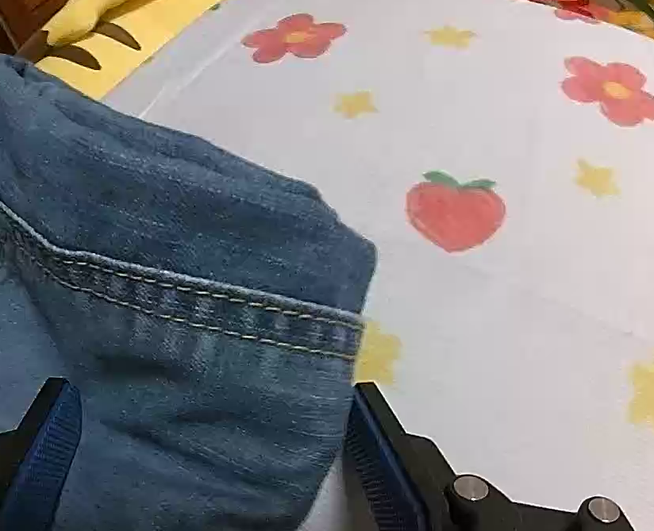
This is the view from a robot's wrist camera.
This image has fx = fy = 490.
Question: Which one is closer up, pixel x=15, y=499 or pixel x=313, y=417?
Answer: pixel x=15, y=499

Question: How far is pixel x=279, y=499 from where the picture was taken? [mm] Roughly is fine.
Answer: approximately 112 mm

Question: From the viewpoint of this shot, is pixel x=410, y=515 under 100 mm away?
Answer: yes

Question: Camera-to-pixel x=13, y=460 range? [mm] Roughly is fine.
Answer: approximately 74 mm

